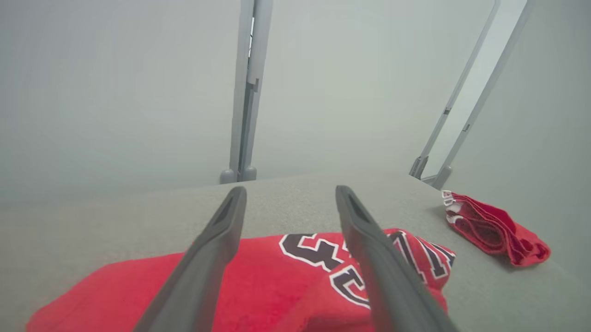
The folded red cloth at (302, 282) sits 0.179m from the camera.
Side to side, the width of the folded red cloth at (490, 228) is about 0.069m.
